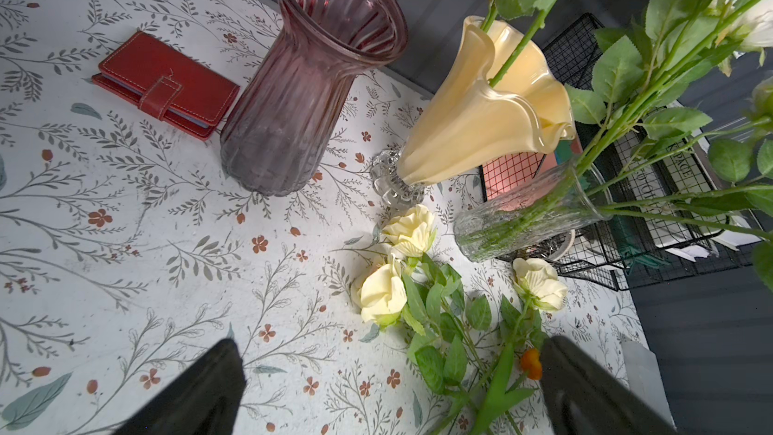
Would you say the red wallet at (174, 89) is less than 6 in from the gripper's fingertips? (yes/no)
No.
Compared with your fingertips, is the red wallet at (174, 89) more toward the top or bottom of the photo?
Top.
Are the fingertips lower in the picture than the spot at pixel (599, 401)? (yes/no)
No.
